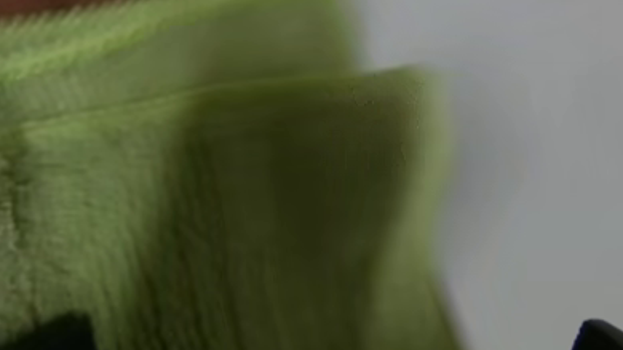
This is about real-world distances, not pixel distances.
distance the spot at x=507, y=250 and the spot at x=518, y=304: The segment joining the spot at x=507, y=250 and the spot at x=518, y=304 has a length of 3.1 centimeters.
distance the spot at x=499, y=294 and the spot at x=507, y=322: The segment joining the spot at x=499, y=294 and the spot at x=507, y=322 has a length of 1.6 centimeters.
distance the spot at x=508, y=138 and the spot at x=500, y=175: The segment joining the spot at x=508, y=138 and the spot at x=500, y=175 has a length of 1.9 centimeters.
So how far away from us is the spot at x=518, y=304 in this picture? From the viewpoint of this photo, the spot at x=518, y=304 is 27.2 centimeters away.
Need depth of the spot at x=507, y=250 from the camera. The scene depth at the spot at x=507, y=250 is 26.6 centimeters.
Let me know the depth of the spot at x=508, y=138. From the viewpoint of this photo, the spot at x=508, y=138 is 24.9 centimeters away.
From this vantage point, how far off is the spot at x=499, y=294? The estimated depth of the spot at x=499, y=294 from the camera is 27.3 centimeters.
